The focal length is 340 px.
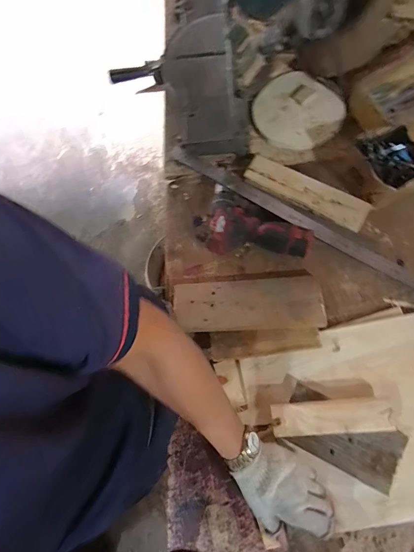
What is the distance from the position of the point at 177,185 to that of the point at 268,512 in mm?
586

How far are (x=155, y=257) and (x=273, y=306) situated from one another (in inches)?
26.29

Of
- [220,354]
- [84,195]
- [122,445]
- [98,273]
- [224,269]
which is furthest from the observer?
[84,195]

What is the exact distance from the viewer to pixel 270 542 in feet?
1.689

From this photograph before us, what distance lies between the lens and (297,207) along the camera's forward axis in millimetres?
651

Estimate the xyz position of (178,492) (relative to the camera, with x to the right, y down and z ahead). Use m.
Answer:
(-0.047, 0.355, 0.557)

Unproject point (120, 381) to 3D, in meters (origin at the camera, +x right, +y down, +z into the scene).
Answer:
(-0.089, 0.108, 0.347)

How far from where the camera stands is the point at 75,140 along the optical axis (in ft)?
5.355

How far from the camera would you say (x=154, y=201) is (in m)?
1.498

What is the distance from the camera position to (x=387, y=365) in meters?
0.555

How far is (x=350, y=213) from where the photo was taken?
623 millimetres

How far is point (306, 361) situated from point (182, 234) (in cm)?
33.1

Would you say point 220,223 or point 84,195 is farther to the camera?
point 84,195

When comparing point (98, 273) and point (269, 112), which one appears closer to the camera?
point (98, 273)

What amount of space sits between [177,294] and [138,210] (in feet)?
3.174

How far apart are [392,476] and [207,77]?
76.0 cm

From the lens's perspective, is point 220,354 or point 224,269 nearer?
point 220,354

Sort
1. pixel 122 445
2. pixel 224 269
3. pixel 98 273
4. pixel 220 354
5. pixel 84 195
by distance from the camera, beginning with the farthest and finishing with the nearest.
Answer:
1. pixel 84 195
2. pixel 224 269
3. pixel 220 354
4. pixel 122 445
5. pixel 98 273

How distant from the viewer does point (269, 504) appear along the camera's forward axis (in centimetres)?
45.2

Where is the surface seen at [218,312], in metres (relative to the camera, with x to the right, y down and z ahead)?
(0.020, 0.065, 0.600)

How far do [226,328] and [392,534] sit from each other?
39.2cm

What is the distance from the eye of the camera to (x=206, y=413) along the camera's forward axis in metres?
0.405

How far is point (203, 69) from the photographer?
675 mm
